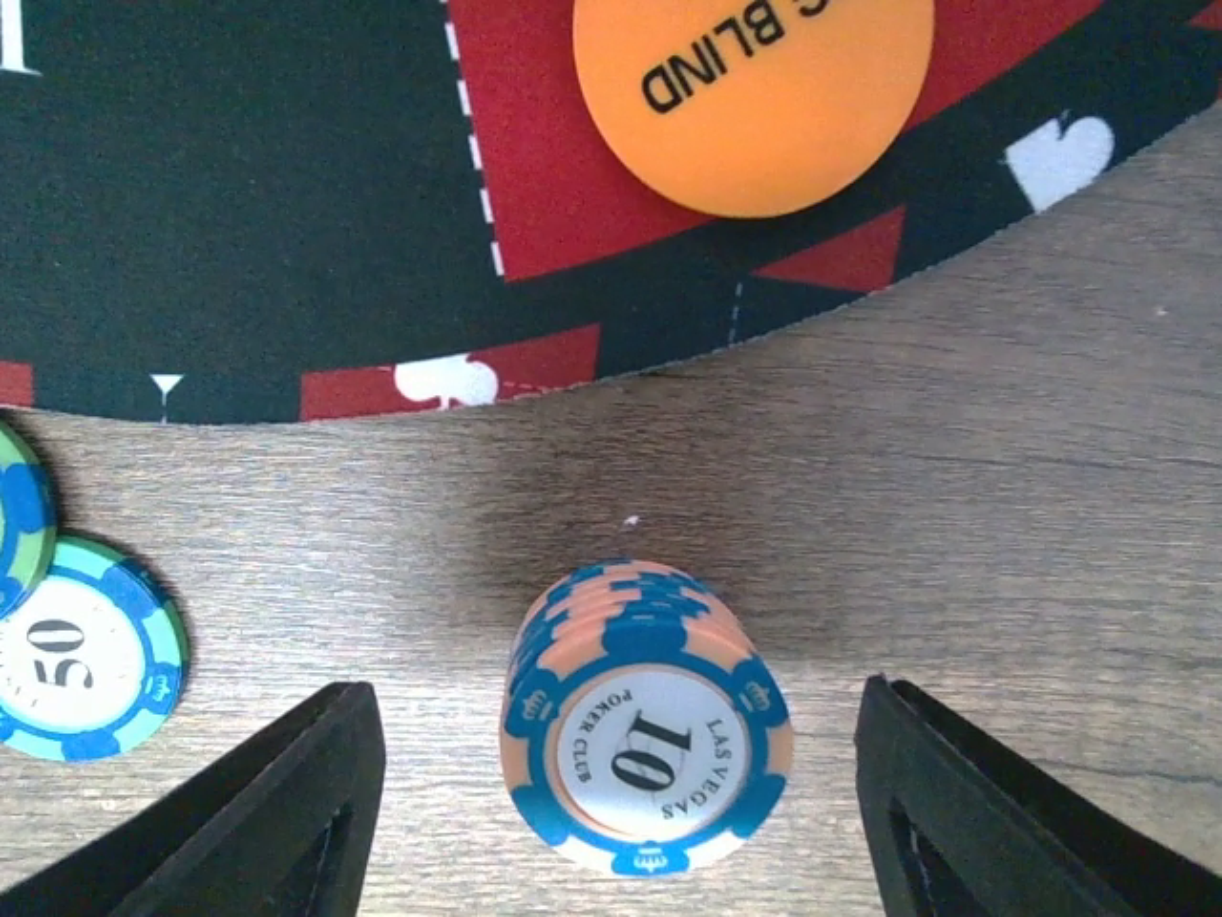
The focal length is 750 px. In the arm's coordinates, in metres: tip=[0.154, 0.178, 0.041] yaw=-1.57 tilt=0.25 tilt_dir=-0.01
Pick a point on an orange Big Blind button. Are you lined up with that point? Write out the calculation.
Orange Big Blind button: at (749, 109)
Going straight down, the gripper lands at: (619, 713)
Error right in the picture ~ 0.018 m
Error up in the picture ~ 0.080 m
Picture right, in the arm's axes = (cos(yaw), sin(yaw)) = (cos(-1.57), sin(-1.57)) = (0.001, -1.000)
Picture up, in the arm's axes = (-sin(yaw), cos(yaw)) = (1.000, 0.001)
Move = error right * picture right + error up * picture up = 0.018 * (0.001, -1.000) + 0.080 * (1.000, 0.001) = (0.080, -0.018) m
New position = tip + move = (0.154, 0.178) + (0.080, -0.018) = (0.234, 0.160) m
Distance to move = sqrt(0.080**2 + (-0.018)**2) = 0.082 m
Lined up (within 0.02 m)? 0.082 >= 0.02, so no
